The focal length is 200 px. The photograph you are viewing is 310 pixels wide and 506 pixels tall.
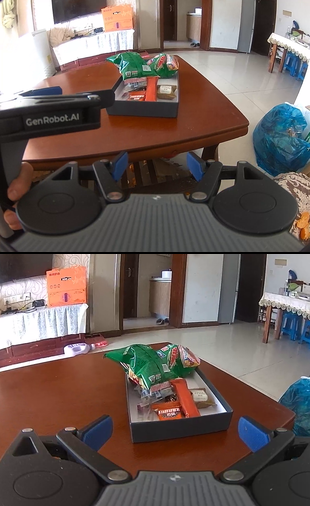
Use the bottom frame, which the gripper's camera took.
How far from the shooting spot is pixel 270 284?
11.841 feet

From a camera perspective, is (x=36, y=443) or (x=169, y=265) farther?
(x=169, y=265)

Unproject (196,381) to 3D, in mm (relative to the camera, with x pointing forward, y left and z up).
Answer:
(492, -107, -6)

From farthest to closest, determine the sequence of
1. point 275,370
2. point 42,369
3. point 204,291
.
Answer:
point 204,291 > point 275,370 > point 42,369

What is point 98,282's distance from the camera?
211.7 centimetres

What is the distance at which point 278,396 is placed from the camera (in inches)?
51.26

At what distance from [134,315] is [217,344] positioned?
2.117 m

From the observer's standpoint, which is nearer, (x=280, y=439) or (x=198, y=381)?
(x=280, y=439)

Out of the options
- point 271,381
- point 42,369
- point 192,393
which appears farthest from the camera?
point 271,381

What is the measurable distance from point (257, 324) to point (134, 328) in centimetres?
284.9

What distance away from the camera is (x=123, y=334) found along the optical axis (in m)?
2.625

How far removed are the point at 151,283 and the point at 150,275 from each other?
8.21 inches

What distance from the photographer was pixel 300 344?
2.707 metres

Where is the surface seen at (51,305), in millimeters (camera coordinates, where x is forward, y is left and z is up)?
(1680, 1070, 732)

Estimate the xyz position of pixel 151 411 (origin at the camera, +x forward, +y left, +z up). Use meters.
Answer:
(0.379, 0.008, -0.061)

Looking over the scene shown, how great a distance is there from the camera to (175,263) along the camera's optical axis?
263.8cm

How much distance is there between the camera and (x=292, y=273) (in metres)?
2.976

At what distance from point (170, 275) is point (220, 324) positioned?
52.93 inches

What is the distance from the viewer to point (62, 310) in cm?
169.6

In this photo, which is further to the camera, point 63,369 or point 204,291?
point 204,291

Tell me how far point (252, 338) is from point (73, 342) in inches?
100.40

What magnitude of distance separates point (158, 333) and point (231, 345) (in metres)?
1.020

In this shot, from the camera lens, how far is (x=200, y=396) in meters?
0.396
